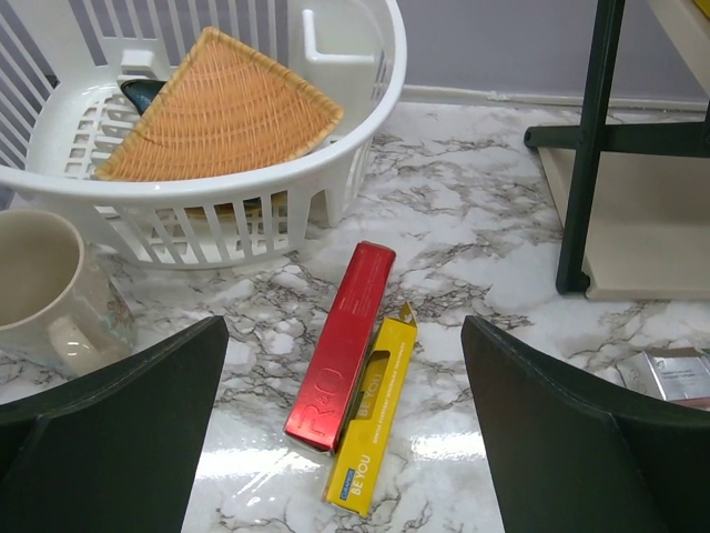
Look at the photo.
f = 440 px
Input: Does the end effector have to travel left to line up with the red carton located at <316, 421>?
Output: yes
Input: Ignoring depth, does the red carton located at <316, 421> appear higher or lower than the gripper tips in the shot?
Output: In the shot, the red carton located at <316, 421> appears lower than the gripper tips.
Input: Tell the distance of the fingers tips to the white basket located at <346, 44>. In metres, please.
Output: 0.443 m away.
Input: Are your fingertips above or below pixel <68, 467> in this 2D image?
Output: In the 2D image, the fingertips are above pixel <68, 467>.
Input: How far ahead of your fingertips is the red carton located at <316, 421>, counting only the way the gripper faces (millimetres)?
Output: 46 mm in the pointing direction.
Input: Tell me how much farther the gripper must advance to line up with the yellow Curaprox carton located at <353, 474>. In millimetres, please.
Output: That'd be 12 mm.
